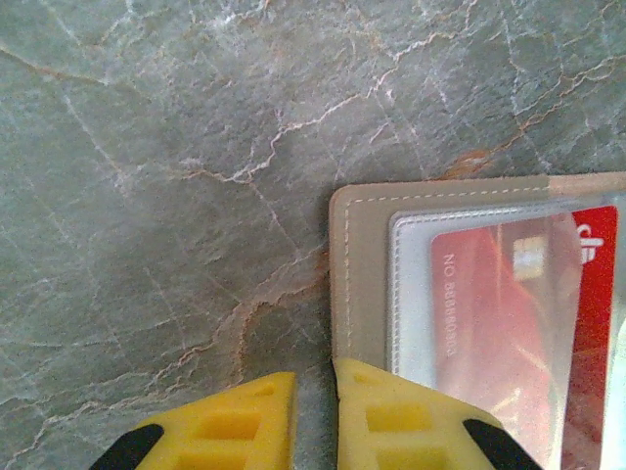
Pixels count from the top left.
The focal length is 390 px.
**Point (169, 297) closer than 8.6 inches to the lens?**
Yes.

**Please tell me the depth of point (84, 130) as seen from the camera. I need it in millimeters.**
I'd say 80 millimeters.

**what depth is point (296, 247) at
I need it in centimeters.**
Depth: 9.5 centimeters.

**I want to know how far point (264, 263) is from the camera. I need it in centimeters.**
Its depth is about 9.4 centimeters.

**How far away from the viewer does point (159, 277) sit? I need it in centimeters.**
9.0 centimeters, roughly.

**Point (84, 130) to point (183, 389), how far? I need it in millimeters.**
The distance is about 65 millimeters.

